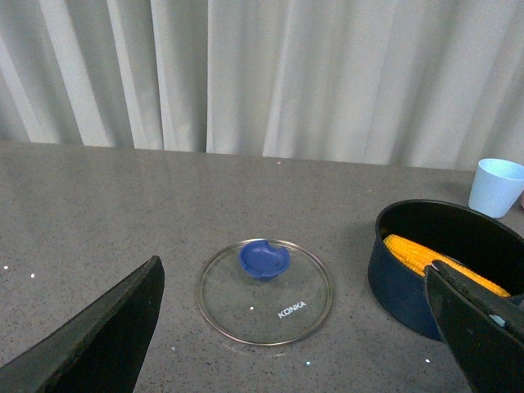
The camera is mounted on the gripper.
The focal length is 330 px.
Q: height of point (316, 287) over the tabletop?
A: 0 mm.
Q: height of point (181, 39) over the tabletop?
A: 242 mm.
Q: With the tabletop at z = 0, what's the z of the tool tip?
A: 239 mm.
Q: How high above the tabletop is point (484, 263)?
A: 28 mm.
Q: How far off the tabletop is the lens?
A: 311 mm.
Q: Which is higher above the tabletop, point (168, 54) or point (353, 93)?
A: Point (168, 54).
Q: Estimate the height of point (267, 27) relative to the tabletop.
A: 264 mm.
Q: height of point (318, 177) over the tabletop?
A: 0 mm.
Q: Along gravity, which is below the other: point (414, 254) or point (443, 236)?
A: Point (443, 236).
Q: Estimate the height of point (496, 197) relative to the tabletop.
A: 40 mm.
